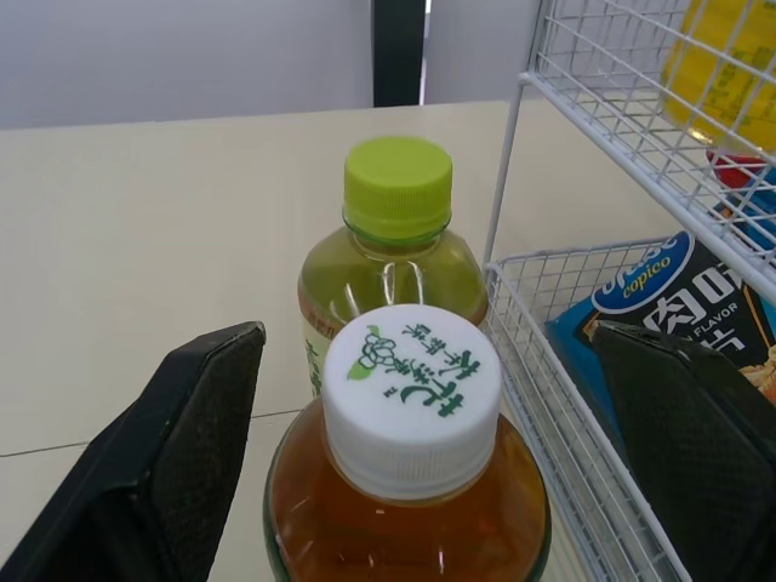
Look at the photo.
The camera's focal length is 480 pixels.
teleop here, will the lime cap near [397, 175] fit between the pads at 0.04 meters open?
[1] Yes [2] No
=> [1]
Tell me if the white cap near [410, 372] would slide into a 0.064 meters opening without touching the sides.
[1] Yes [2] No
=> [1]
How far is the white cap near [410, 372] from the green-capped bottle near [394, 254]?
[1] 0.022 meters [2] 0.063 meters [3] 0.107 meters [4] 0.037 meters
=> [2]
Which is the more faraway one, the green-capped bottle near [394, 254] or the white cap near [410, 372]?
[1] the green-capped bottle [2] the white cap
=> [1]
